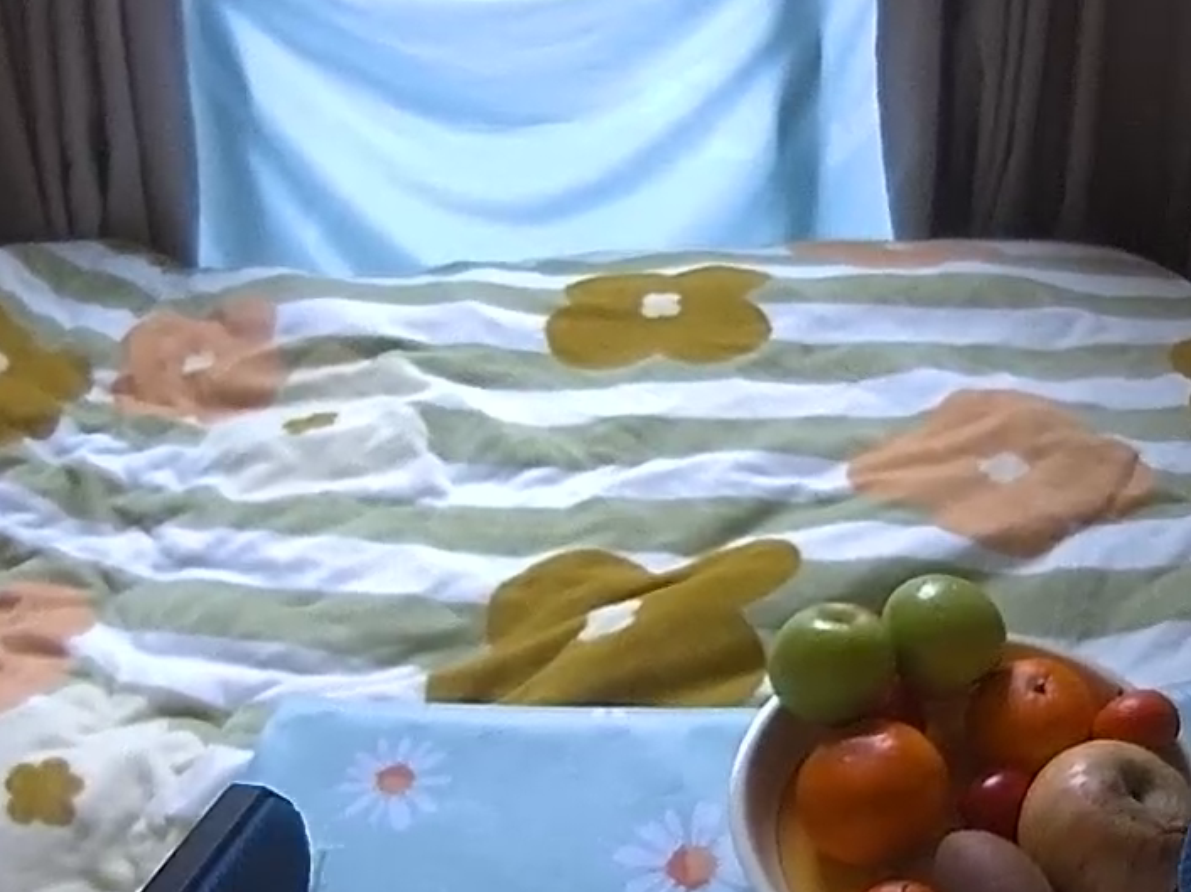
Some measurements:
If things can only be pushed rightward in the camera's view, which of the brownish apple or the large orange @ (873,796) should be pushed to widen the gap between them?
the brownish apple

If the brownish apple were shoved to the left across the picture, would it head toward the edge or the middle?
the middle

